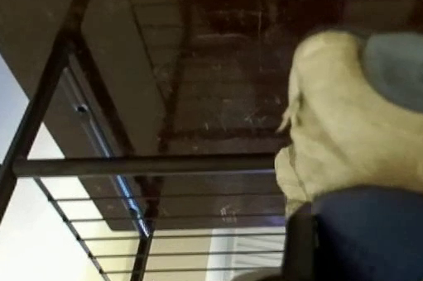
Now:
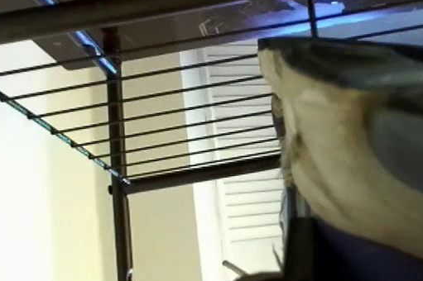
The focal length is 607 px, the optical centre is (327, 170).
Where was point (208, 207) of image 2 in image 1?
out of view
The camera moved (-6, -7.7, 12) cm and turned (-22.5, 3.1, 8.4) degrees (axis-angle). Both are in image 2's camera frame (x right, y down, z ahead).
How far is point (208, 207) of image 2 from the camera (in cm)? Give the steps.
Match in image 1: out of view, so can't triangulate
Estimated depth ≈ 153.3 cm
